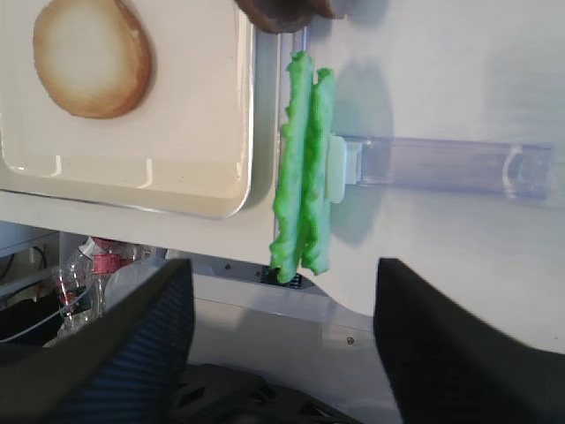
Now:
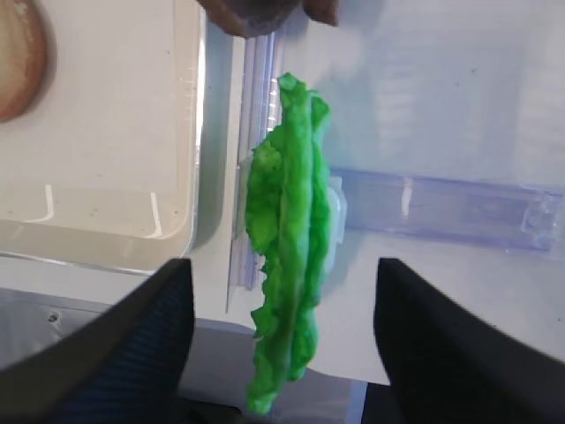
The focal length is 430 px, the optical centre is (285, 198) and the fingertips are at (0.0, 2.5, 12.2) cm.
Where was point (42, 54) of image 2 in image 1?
[148, 65]
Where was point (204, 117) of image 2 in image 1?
[255, 104]
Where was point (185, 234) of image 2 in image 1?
[242, 193]
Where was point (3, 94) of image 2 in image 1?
[123, 92]
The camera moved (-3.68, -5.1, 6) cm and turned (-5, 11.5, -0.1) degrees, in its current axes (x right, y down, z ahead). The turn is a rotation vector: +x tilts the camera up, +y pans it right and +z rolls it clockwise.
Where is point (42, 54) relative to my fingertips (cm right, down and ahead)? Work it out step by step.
In image 1: (148, 65)
Lens distortion: small
With the camera's turn undone = (148, 65) rotated by (5, -11.5, 0.1) degrees = (38, 7)
Shift in y = 7 - 54 = -47 px
Pixels from centre = 7 - 198 = -191 px
Depth = (focal length * move down - pixels from centre * move ahead) / shift = (430 * (-5.1) - (-191) * 6) / (-47) = (-2193 - (-1146)) / (-47) = -1047 / (-47) = 22.3 cm
Right of the camera ~ -12.4 cm
Down from the camera ~ -7.4 cm
From the fingertips = (right, down, depth) - fingertips = (-12.4, -7.4, 22.3) - (0.0, 2.5, 12.2) = (-12.4, -9.9, 10.1) cm
Between the fingers? no
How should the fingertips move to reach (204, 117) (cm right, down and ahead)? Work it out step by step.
In image 1: (255, 104)
Lens distortion: small
With the camera's turn undone = (255, 104) rotated by (5, -11.5, 0.1) degrees = (164, 59)
Shift in y = 59 - 117 = -58 px
Pixels from centre = 59 - 198 = -139 px
Depth = (focal length * move down - pixels from centre * move ahead) / shift = (430 * (-5.1) - (-139) * 6) / (-58) = (-2193 - (-834)) / (-58) = -1359 / (-58) = 23.4 cm
Right of the camera = (x - centre x) * depth / focal length = (204 - 285) * 23.4 / 430 = -4.4 cm
Down from the camera = (y - centre y) * depth / focal length = (117 - 198) * 23.4 / 430 = -4.4 cm
From the fingertips = (right, down, depth) - fingertips = (-4.4, -4.4, 23.4) - (0.0, 2.5, 12.2) = (-4.4, -6.9, 11.2) cm
Between the fingers? no
